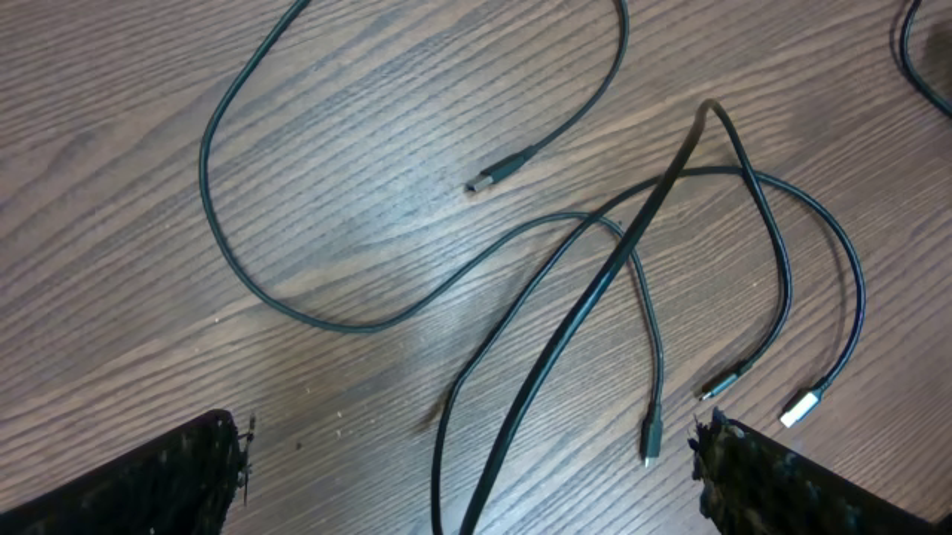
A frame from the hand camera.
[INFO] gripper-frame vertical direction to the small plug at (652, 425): Down
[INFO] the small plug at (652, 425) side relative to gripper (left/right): Right
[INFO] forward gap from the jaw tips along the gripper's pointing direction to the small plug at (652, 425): 16.4 centimetres
